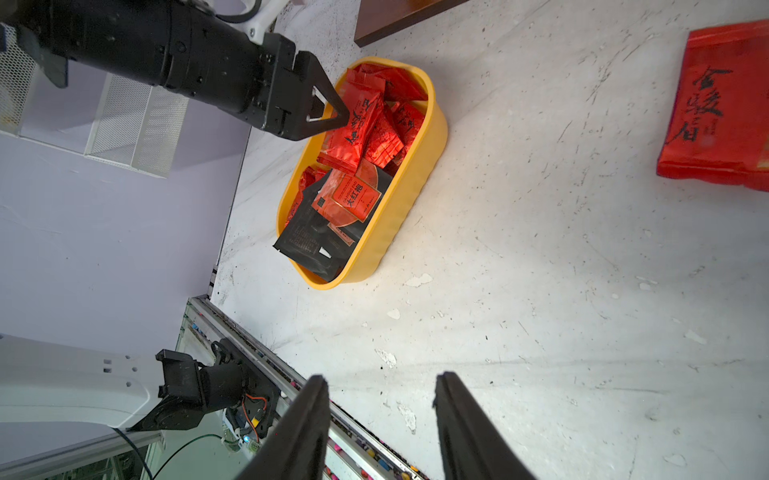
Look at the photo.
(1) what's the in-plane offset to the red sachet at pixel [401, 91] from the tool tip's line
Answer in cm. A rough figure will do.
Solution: 2 cm to the right, 9 cm up.
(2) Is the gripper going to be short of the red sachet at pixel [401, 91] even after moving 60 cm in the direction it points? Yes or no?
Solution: No.
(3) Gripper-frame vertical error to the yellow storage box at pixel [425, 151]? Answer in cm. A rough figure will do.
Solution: 4 cm up.
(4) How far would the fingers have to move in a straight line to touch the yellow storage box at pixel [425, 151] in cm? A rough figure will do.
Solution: 22 cm.
